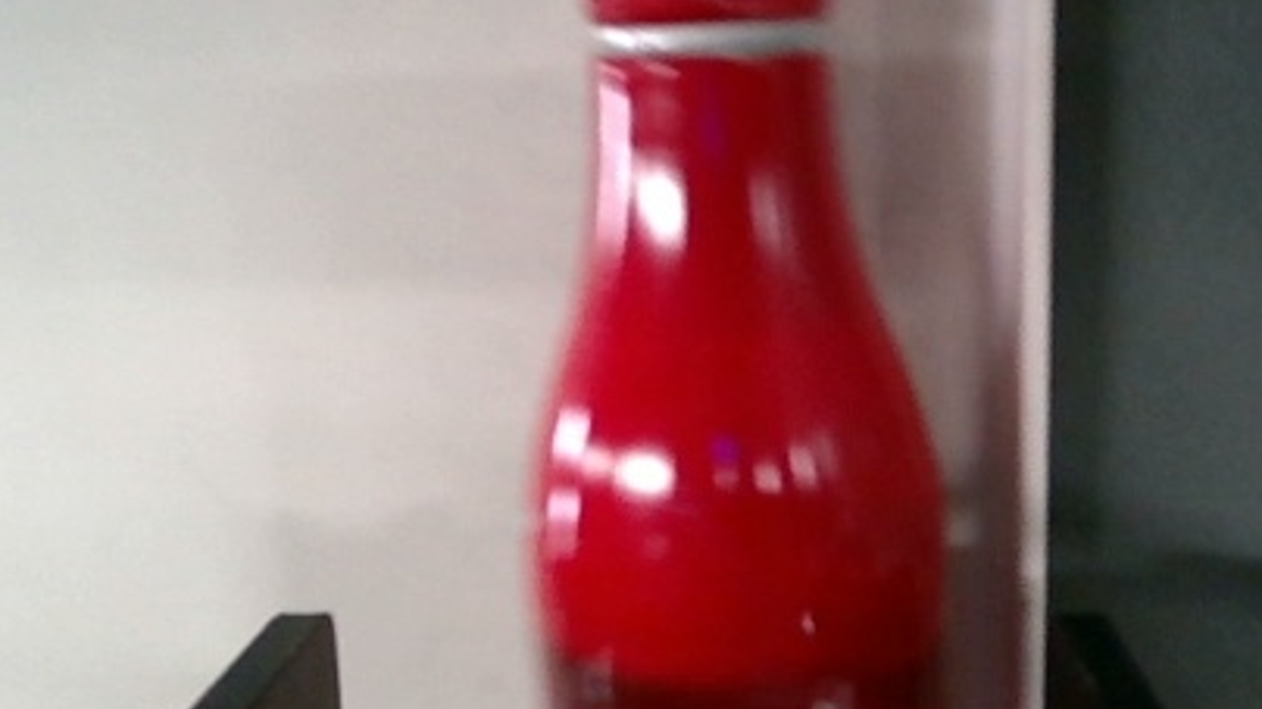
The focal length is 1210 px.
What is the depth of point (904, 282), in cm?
17.8
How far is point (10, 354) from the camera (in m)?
0.231
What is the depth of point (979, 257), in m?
0.174
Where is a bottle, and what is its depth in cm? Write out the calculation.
Location: (741, 504)
Endpoints: (548, 415), (919, 415)
Size in the image = 919 - 548 = 371 px
Real size ≈ 4.7 cm
Depth = focal length · real size / size in the image = 1210 · 4.7 / 371 = 15.3 cm
